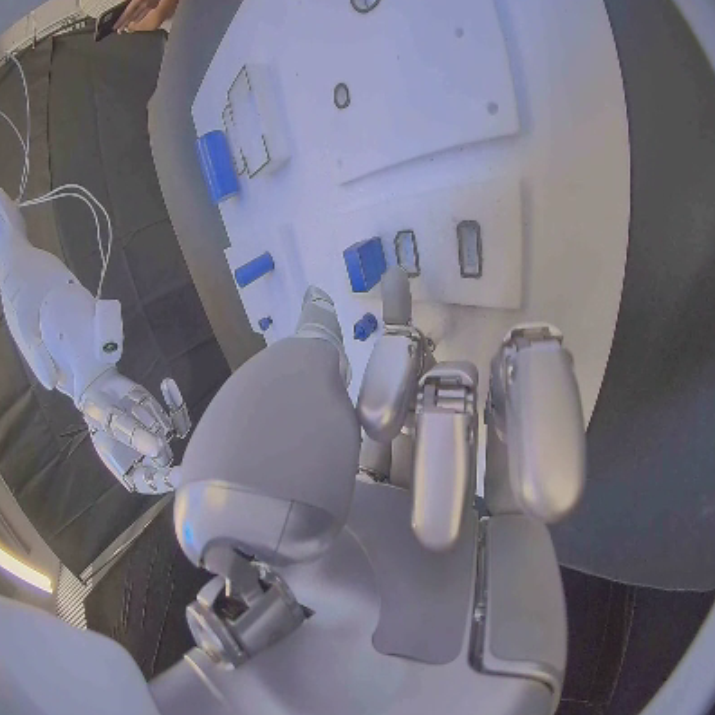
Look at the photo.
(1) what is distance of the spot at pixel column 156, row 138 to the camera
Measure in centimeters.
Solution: 33
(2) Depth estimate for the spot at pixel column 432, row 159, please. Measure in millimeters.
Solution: 104
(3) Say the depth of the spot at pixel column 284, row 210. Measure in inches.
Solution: 8
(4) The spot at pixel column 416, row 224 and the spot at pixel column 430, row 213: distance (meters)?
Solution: 0.01
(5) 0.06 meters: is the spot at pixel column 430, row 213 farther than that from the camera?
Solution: yes
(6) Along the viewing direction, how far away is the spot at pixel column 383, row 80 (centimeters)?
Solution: 9
